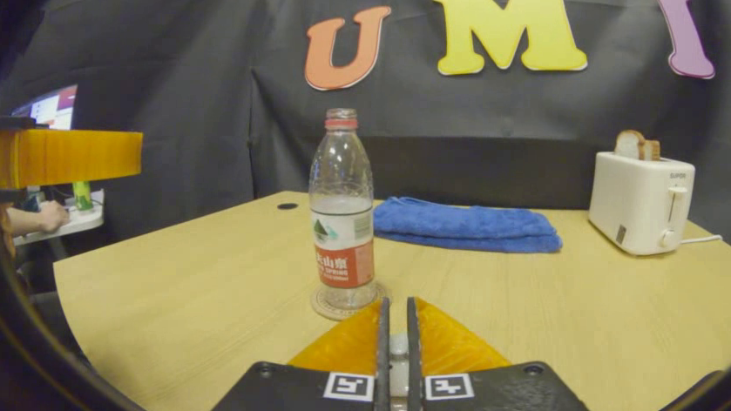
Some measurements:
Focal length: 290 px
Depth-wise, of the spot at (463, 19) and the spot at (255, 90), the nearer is the spot at (463, 19).
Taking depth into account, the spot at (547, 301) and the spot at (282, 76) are thirty-nine inches apart.
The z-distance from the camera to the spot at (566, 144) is eighteen inches.
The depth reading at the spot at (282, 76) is thirty-three inches.
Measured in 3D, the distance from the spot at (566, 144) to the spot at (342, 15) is thirty-one inches.
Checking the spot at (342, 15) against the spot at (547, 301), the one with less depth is the spot at (547, 301).
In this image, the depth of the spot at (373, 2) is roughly twenty-five inches.
